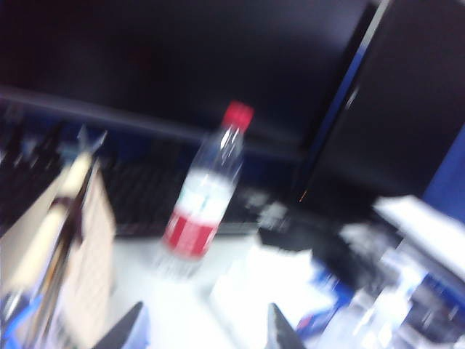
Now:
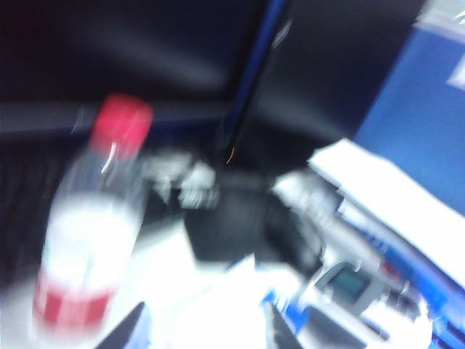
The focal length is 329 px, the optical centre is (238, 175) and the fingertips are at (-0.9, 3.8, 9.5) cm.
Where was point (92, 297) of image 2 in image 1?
[203, 223]
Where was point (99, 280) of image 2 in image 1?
[207, 216]
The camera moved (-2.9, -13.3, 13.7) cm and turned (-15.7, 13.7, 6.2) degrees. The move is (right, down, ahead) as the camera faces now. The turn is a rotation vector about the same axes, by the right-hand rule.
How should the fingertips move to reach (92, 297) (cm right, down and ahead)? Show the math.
Same point in image 1: (203, 223)
Lens distortion: small
Without the rotation = (203, 223) rotated by (15.7, -13.7, -6.2) degrees = (120, 140)
Shift in y = 140 - 297 = -157 px
Pixels from centre = 140 - 175 = -35 px
Depth = (focal length * move down - pixels from centre * move ahead) / shift = (329 * (-13.3) - (-35) * 13.7) / (-157) = (-4375.7 - (-479.5)) / (-157) = -3896.2 / (-157) = 24.8 cm
Right of the camera = (x - centre x) * depth / focal length = (92 - 238) * 24.8 / 329 = -11.0 cm
Down from the camera = (y - centre y) * depth / focal length = (297 - 175) * 24.8 / 329 = 9.2 cm
From the fingertips = (right, down, depth) - fingertips = (-11.0, 9.2, 24.8) - (-0.9, 3.8, 9.5) = (-10.1, 5.4, 15.3) cm
Between the fingers? no
